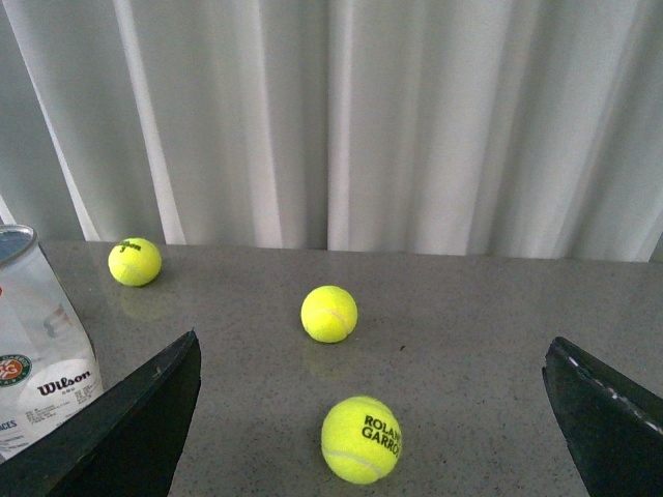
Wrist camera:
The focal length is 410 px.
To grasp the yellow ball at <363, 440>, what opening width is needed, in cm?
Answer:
approximately 6.4 centimeters
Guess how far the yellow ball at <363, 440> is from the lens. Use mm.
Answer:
approximately 313 millimeters
